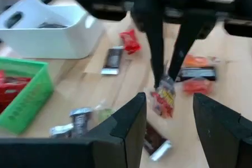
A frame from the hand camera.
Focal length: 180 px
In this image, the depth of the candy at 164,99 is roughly 0.150 m.
